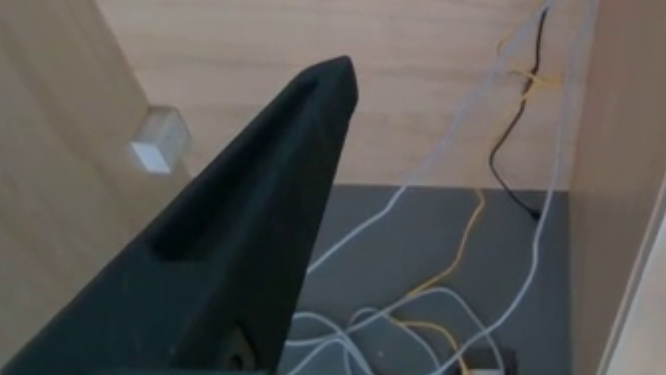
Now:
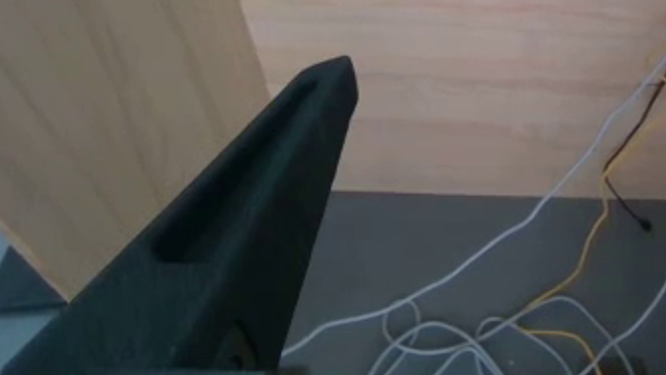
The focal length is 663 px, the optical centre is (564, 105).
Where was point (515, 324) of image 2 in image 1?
[389, 315]
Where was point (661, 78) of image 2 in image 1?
[530, 65]
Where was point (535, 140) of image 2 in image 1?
[415, 128]
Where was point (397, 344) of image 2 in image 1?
hidden
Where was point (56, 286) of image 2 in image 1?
out of view
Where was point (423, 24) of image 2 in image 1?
[278, 9]
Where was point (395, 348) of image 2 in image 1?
hidden
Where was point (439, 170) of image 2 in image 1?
hidden
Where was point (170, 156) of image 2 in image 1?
out of view
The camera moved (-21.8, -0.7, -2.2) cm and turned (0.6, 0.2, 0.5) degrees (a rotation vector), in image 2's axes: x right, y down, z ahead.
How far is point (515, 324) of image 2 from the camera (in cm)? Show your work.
In image 1: (389, 315)
Lens distortion: small
Without the rotation = (389, 315) rotated by (-0.6, -0.2, -0.5) degrees = (388, 324)
Shift in x = 388 - 515 = -127 px
Pixels from centre = 388 - 564 = -176 px
Depth = (focal length * move right - pixels from centre * move ahead) / shift = (663 * (-21.8) - (-176) * (-2.2)) / (-127) = (-14453.4 - 387.2) / (-127) = -14840.6 / (-127) = 116.9 cm
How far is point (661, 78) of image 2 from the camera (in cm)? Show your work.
In image 1: (530, 65)
Lens distortion: small
Without the rotation = (530, 65) rotated by (-0.6, -0.2, -0.5) degrees = (527, 72)
Shift in x = 527 - 661 = -134 px
Pixels from centre = 527 - 564 = -37 px
Depth = (focal length * move right - pixels from centre * move ahead) / shift = (663 * (-21.8) - (-37) * (-2.2)) / (-134) = (-14453.4 - 81.4) / (-134) = -14534.8 / (-134) = 108.5 cm
